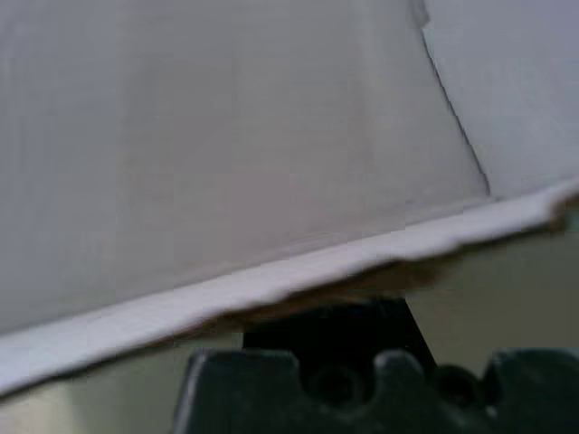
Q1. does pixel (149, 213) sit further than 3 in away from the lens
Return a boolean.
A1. true

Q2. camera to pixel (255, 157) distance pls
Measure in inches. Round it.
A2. about 7 in

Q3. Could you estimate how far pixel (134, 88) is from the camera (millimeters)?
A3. about 193 mm

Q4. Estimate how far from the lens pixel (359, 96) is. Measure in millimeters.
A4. about 197 mm

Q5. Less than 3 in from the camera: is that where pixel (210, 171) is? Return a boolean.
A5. false

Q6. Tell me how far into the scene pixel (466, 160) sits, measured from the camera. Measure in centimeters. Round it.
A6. about 19 cm

